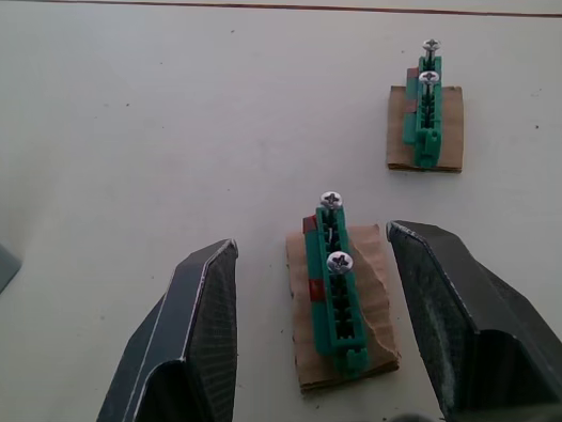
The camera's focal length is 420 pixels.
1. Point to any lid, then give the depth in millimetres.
not in frame
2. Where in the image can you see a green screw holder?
336,290
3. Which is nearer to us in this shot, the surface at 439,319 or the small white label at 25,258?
small white label not visible
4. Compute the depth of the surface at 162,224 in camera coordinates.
143mm
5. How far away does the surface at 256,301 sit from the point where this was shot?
121mm
